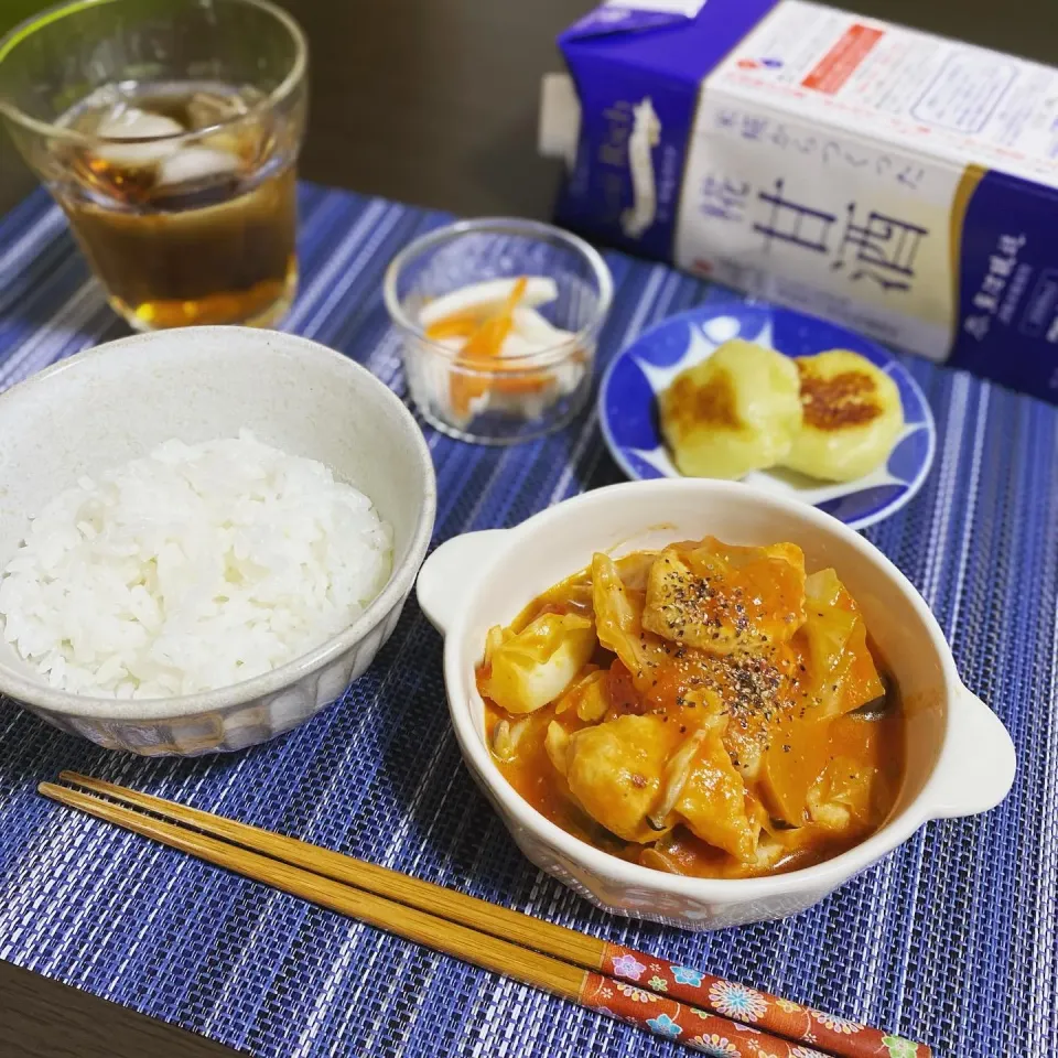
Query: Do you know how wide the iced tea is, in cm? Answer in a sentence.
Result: The iced tea has a width of 7.3 cm.
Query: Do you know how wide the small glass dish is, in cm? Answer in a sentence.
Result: The small glass dish has a width of 6.9 cm.
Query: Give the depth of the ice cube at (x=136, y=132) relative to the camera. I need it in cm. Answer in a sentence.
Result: In this image, the depth of the ice cube at (x=136, y=132) is roughly 46.1 cm.
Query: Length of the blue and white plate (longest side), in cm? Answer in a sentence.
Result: Based on the photo, the length of the blue and white plate is estimated at 10.1 cm.
